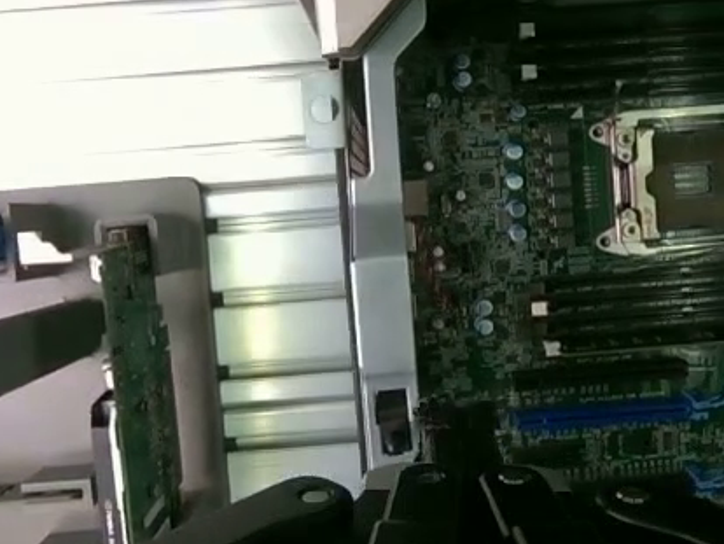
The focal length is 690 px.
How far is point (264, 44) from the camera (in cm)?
36.2
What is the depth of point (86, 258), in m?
0.36
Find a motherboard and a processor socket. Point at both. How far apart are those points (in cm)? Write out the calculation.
Motherboard: at (686, 254), depth ≈ 35.0 cm
Processor socket: at (693, 167), depth ≈ 34.9 cm
Offset across the image ≈ 4.5 cm
Depth offset = 35.0 - 34.9 = 0.1 cm
Total distance = sqrt(offset across the image^2 + depth offset^2) = sqrt(4.5^2 + 0.1^2) = 4.5 cm
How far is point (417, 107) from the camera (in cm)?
34.8
